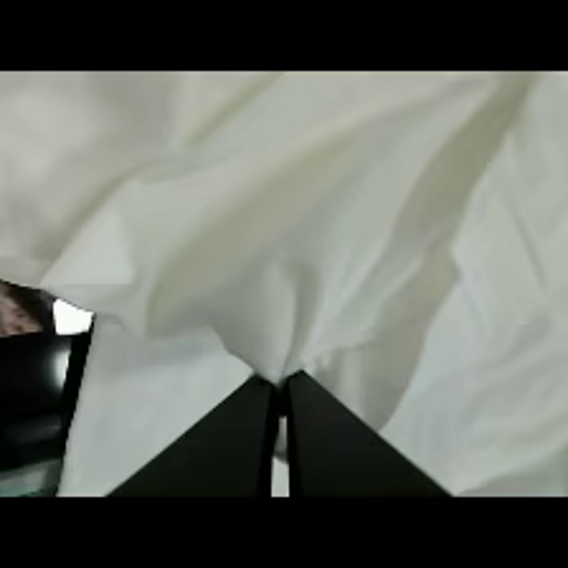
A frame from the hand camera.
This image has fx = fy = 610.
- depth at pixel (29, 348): 22.0 centimetres
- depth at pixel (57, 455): 24.9 centimetres
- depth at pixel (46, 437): 24.3 centimetres
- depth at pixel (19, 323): 21.4 centimetres
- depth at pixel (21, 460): 24.3 centimetres
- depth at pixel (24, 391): 22.8 centimetres
